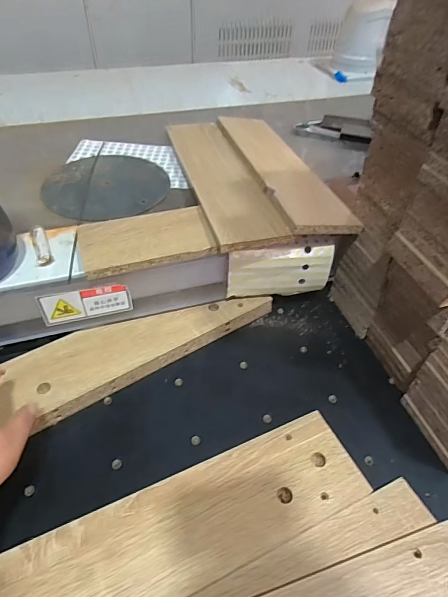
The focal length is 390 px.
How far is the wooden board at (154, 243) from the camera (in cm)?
47.3
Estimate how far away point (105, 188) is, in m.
0.576
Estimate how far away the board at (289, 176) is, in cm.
57.7
